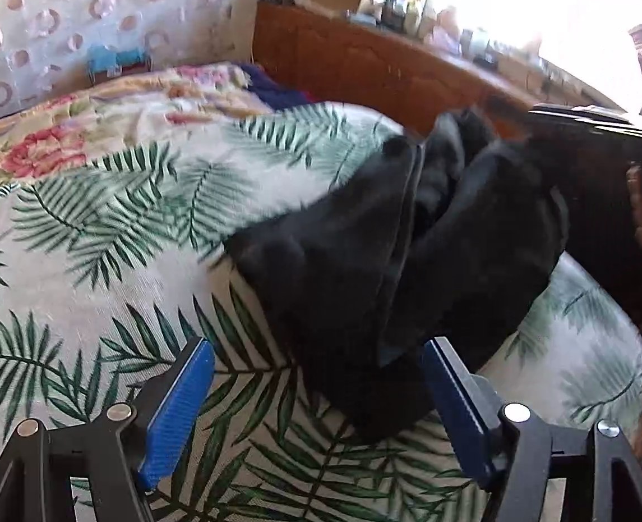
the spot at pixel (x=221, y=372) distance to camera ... 16 cm
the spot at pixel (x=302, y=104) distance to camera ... 107 cm
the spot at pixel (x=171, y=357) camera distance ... 16 cm
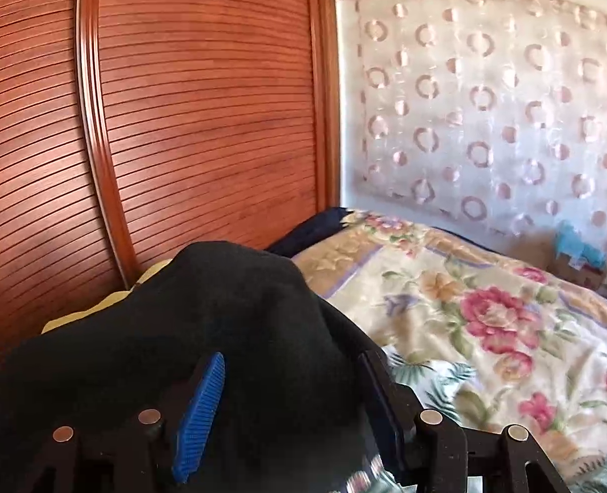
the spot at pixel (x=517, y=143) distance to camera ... 124 cm
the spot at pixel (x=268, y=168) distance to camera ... 88 cm
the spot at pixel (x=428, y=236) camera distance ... 104 cm
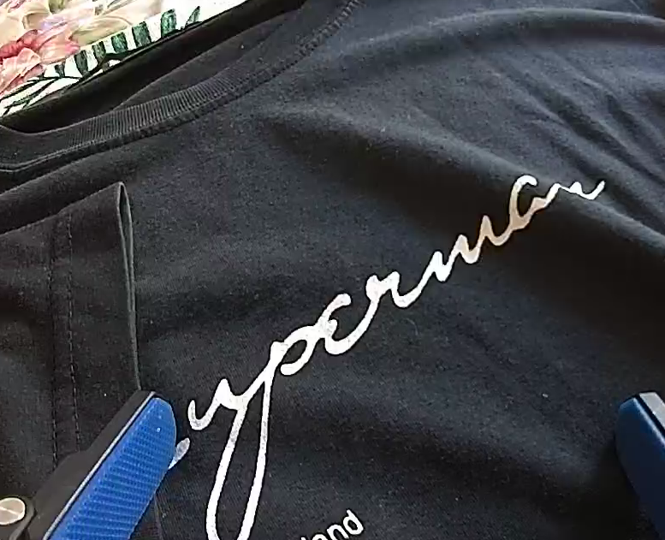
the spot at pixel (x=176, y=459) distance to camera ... 11 cm
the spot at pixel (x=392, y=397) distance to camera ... 12 cm
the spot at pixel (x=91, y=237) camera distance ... 14 cm
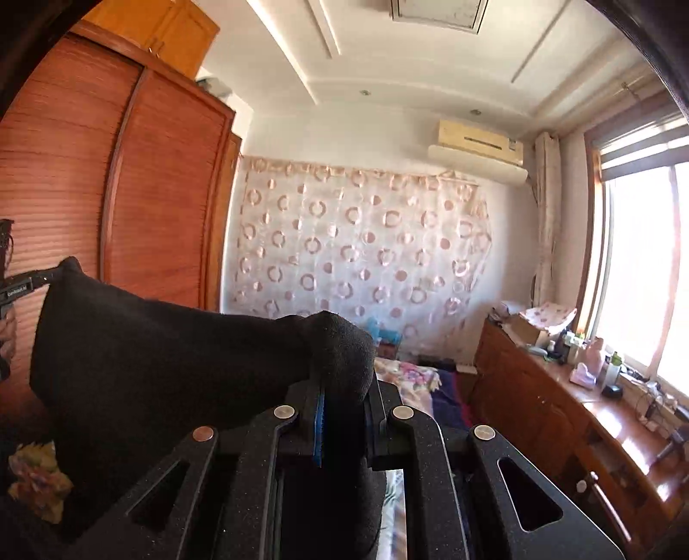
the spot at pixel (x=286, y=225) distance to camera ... 228 cm
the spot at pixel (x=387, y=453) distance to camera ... 7 cm
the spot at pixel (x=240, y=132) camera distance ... 212 cm
